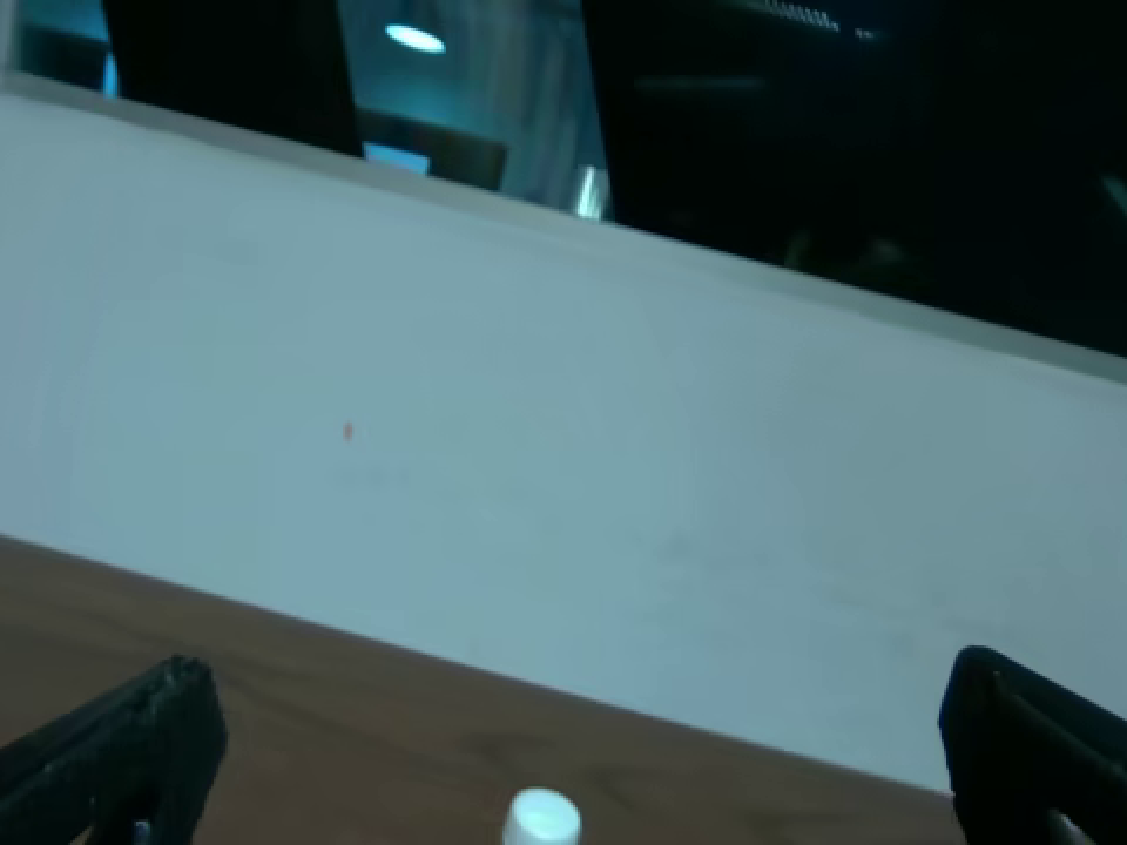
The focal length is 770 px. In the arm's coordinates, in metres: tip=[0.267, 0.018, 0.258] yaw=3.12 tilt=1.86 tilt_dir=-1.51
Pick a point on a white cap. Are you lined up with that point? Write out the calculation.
White cap: at (545, 806)
Spot straight below the gripper: below the picture
Gap right in the picture ≈ 0.037 m
Gap up in the picture ≈ 0.197 m
Picture right, in the arm's axes = (cos(yaw), sin(yaw)) = (cos(3.12), sin(3.12)) = (-1.000, 0.022)
Picture up, in the arm's axes = (-sin(yaw), cos(yaw)) = (-0.022, -1.000)
Move = gap right × picture right + gap up × picture up = 0.037 × (-1.000, 0.022) + 0.197 × (-0.022, -1.000) = (-0.041, -0.196) m
New position = tip + move = (0.267, 0.018) + (-0.041, -0.196) = (0.226, -0.178) m
Length of the move = √((-0.041)² + (-0.196)²) = 0.200 m
Lined up (within 0.02 m)? 0.200 ≥ 0.02, so no
